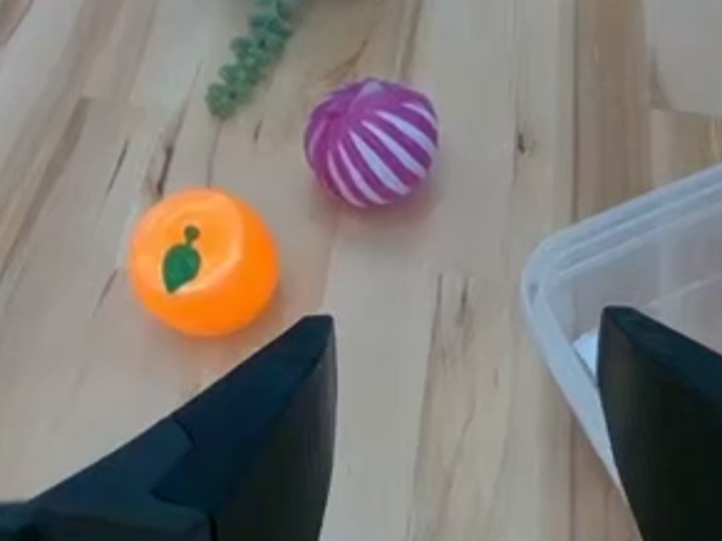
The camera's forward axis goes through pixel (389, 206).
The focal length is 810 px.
Prompt: How many centimetres is the striped ball from the camera along each axis? The axes are x right, y down, z forward; give signed x, y, z.
Response: (-0.6, -3.3, 31.0)

